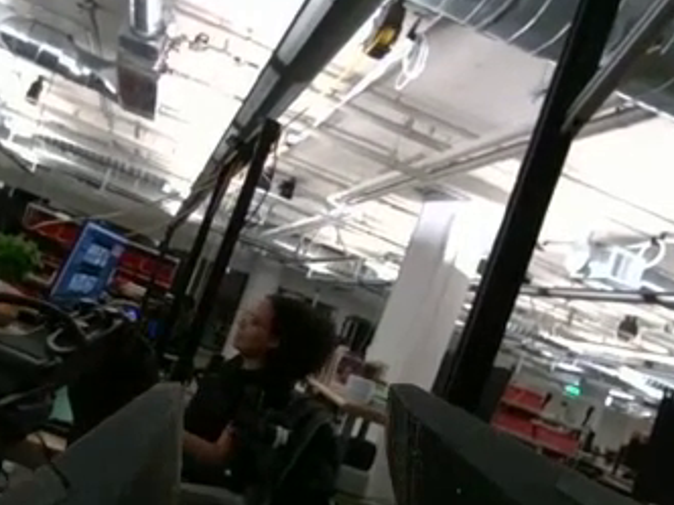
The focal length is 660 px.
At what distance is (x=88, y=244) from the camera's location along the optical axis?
123.47 inches

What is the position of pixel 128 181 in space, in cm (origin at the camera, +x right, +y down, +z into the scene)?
(-189.1, -64.8, 581.2)

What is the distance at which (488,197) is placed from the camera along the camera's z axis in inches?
215.87

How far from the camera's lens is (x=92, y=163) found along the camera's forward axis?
18.829 ft

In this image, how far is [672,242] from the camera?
16.318 ft

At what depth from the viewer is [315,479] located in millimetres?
2269

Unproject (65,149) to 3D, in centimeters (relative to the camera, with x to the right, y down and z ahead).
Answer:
(-242.5, -93.5, 565.9)

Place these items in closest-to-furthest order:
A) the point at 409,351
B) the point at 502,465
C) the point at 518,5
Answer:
the point at 502,465
the point at 518,5
the point at 409,351

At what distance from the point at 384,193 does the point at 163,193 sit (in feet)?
6.433

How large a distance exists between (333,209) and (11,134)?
9.739ft

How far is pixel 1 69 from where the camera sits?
5534 millimetres

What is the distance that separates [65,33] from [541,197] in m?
5.441

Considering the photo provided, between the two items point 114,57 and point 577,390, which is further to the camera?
point 577,390

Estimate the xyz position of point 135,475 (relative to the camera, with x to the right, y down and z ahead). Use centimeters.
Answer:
(-2.2, 2.4, 6.7)

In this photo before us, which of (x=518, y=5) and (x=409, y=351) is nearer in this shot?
(x=518, y=5)

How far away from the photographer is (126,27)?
469.5 cm

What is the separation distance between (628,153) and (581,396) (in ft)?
8.295

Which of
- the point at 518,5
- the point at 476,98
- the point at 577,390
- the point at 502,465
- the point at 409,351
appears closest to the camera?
the point at 502,465

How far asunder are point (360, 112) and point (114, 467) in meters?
5.283

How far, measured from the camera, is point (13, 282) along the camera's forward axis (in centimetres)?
227.8

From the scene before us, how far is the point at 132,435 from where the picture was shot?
7.8 cm

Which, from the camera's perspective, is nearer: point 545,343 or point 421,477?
point 421,477

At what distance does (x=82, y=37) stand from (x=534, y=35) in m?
4.016
